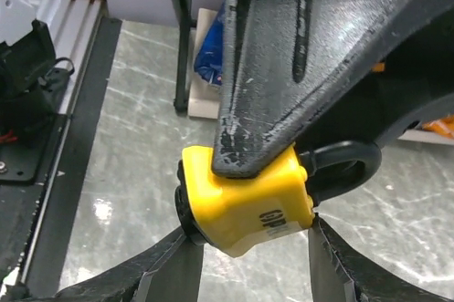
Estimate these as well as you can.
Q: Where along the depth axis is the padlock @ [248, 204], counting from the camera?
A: 10.6 centimetres
